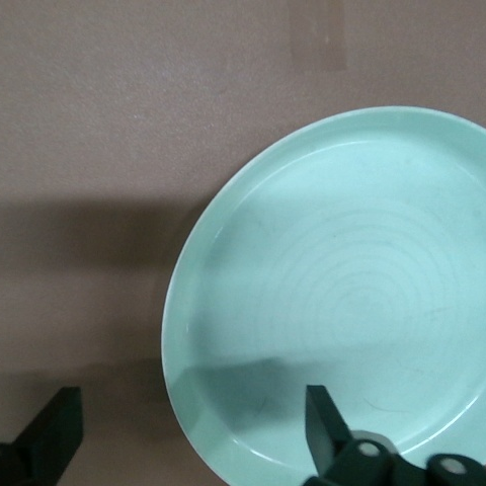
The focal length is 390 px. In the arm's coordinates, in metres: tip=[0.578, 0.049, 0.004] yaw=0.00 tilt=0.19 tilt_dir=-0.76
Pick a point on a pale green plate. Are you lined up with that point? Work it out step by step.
Pale green plate: pixel (361, 263)
Spot straight below the gripper: (191, 385)
Offset right in the picture ≈ 0.078 m
Offset up in the picture ≈ 0.050 m
Picture right, in the arm's axes = (cos(yaw), sin(yaw)) = (cos(0.00), sin(0.00)) = (1.000, 0.000)
Picture up, in the arm's axes = (-sin(yaw), cos(yaw)) = (0.000, 1.000)
Move = offset right * picture right + offset up * picture up = 0.078 * (1.000, 0.000) + 0.050 * (0.000, 1.000) = (0.078, 0.050) m
Target = tip + move = (0.578, 0.049) + (0.078, 0.050) = (0.656, 0.099) m
Distance to move = sqrt(0.078^2 + 0.050^2) = 0.093 m
Lined up (within 0.02 m)? 0.093 >= 0.02, so no
